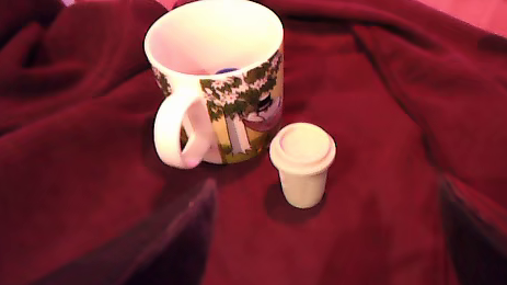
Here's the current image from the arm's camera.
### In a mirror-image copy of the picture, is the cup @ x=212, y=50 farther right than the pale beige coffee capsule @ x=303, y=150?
yes

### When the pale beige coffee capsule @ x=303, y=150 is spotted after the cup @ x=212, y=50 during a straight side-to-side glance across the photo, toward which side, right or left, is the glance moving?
right

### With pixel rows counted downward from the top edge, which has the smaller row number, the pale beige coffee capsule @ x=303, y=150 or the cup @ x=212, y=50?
the cup

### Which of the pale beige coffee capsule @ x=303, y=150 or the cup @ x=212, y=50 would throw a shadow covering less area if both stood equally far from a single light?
the pale beige coffee capsule

